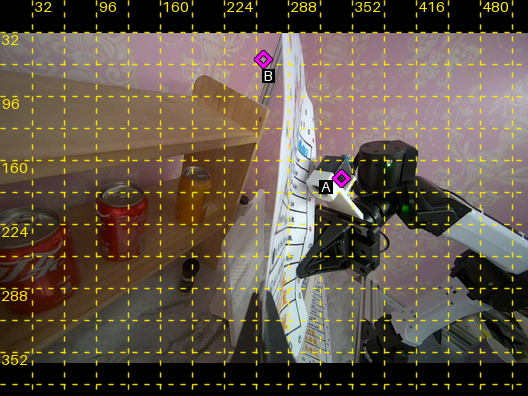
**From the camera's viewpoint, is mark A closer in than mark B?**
Yes.

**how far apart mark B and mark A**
My estimate is 64.5 centimetres.

